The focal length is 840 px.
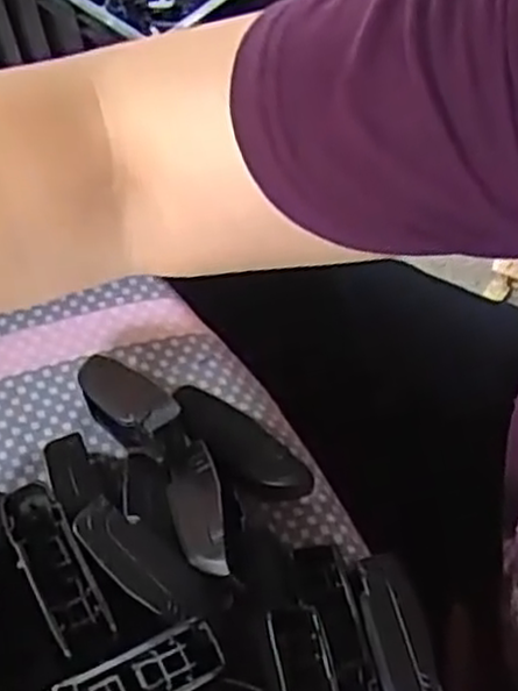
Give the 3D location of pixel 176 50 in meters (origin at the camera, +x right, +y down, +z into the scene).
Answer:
(-0.028, -0.097, 0.297)

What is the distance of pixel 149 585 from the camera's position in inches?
9.06

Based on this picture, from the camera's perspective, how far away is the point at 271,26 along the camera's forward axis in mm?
263

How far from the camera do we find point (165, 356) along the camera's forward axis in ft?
1.017

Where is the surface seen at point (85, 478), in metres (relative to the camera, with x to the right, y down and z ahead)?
(-0.057, 0.045, 0.276)

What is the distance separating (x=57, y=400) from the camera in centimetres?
30.0

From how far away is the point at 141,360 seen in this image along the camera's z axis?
0.309 meters

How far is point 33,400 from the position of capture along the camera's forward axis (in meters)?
0.300

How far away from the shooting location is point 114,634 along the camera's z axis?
0.224 metres

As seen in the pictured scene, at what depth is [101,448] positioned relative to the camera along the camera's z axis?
0.290m

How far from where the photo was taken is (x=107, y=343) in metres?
0.312

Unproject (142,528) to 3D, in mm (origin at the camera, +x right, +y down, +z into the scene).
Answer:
(-34, 54, 242)
